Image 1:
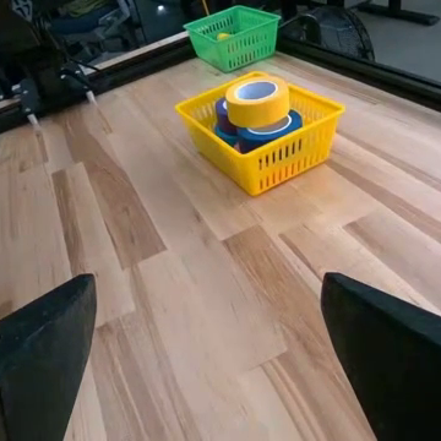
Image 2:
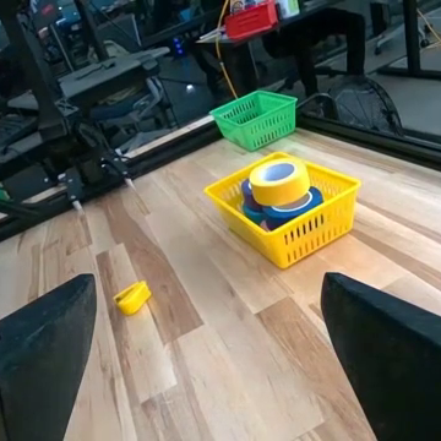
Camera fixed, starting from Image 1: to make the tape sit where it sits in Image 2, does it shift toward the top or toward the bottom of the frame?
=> toward the bottom
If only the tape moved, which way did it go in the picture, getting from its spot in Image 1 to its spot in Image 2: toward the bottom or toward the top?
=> toward the bottom
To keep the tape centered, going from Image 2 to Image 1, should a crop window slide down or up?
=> up
